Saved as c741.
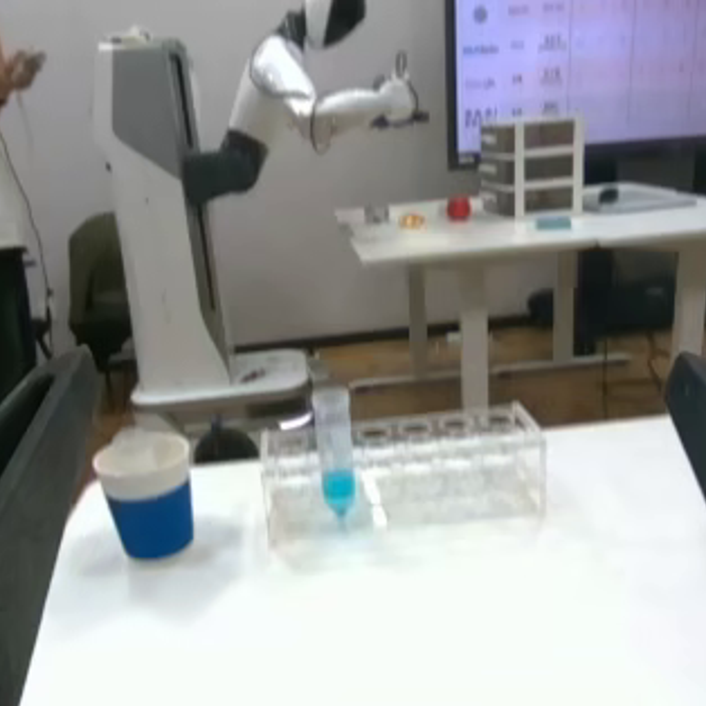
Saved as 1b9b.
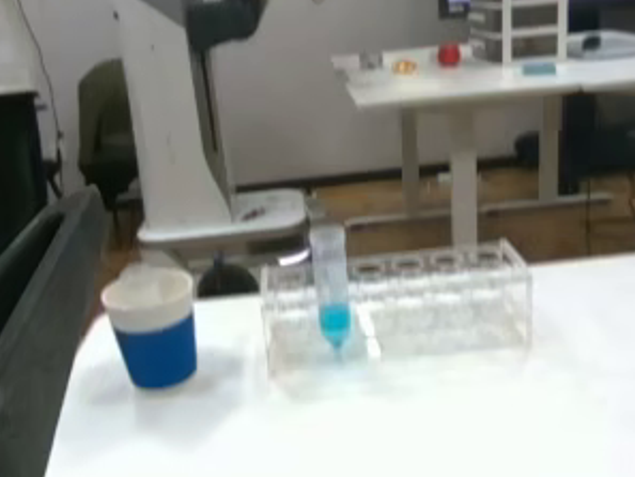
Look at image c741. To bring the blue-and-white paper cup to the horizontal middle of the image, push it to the right.
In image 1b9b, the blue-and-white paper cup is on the left.
